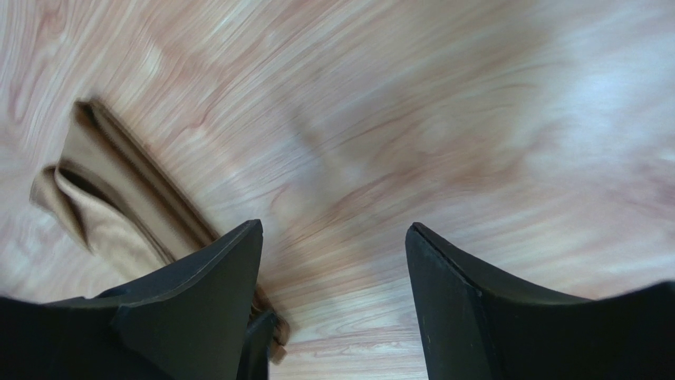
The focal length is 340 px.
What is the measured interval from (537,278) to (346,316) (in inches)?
4.92

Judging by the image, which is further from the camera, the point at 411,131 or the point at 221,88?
the point at 221,88

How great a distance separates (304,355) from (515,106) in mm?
248

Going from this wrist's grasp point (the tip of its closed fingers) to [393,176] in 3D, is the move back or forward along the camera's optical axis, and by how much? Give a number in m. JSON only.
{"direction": "forward", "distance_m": 0.023}

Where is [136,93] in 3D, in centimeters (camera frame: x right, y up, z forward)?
(-13.0, 6.3, 22.4)

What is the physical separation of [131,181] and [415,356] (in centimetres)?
25.1

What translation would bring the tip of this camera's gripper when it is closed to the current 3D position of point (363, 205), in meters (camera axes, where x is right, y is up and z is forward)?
(0.017, 0.008, 0.039)

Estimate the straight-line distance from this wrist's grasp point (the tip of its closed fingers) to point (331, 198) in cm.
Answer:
4.8

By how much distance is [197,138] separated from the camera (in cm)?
21.9

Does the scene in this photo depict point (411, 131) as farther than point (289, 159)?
No

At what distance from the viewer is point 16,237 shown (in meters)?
0.45

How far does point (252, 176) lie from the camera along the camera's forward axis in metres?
0.21

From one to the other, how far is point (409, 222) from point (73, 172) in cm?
29.3

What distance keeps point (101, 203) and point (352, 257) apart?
23.7 centimetres

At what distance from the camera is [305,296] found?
9.72 inches

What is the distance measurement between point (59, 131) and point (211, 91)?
18.3cm

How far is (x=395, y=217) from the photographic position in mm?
183

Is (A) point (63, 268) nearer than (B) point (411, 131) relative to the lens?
No

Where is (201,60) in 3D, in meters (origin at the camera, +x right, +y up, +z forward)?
(-0.074, 0.072, 0.190)

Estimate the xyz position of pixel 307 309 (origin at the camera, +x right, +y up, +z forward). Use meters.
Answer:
(-0.019, -0.090, 0.254)

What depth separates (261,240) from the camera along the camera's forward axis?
0.15 meters

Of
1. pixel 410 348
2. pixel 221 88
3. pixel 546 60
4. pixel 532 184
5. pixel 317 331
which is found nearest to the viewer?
pixel 546 60

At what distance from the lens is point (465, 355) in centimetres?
8.0

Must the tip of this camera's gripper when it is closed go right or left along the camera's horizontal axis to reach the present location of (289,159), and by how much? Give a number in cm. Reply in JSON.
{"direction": "left", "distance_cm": 2.4}

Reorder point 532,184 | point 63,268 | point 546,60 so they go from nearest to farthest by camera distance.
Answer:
point 546,60, point 532,184, point 63,268

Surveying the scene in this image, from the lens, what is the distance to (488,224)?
163 millimetres

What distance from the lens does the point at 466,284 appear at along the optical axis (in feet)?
0.26
